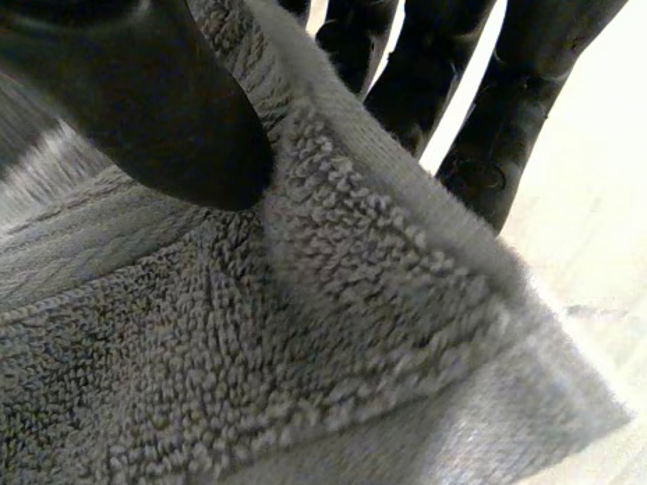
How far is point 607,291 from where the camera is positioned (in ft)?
1.859

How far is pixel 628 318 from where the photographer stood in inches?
21.89

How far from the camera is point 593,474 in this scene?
1.759 ft

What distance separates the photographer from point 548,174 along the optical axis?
595mm

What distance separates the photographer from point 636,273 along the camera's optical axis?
0.567 meters

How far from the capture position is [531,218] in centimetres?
58.7

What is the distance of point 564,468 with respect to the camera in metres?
0.540

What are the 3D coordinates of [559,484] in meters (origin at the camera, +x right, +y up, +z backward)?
(0.227, -0.233, -0.538)

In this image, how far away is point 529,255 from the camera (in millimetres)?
579

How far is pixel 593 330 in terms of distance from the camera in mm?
560
